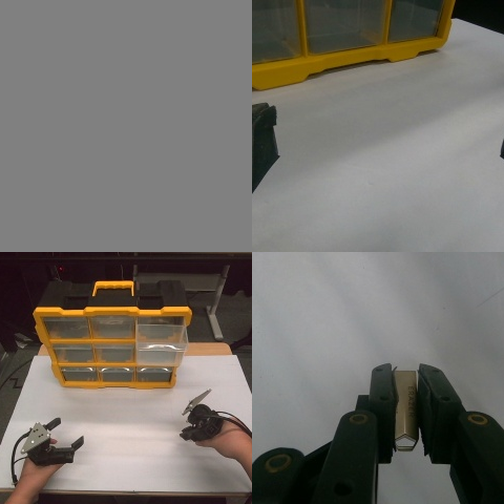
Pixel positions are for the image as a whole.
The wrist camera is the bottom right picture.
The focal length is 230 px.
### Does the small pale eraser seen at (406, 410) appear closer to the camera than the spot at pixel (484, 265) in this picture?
yes

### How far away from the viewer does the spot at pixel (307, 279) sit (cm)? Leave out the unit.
15.5

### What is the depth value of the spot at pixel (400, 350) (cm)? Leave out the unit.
14.4

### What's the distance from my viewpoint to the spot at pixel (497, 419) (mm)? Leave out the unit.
134

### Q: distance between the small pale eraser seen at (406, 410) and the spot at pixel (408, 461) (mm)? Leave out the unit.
64

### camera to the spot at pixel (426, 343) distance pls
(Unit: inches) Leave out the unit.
5.6

